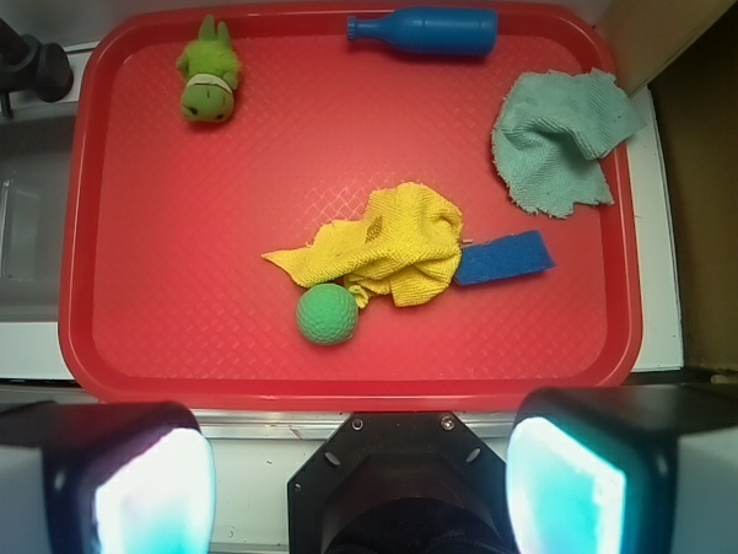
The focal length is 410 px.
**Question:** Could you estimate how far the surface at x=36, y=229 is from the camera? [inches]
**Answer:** 12.1 in

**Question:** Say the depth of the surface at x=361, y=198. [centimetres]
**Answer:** 30.7 cm

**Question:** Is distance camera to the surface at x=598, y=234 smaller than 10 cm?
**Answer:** no

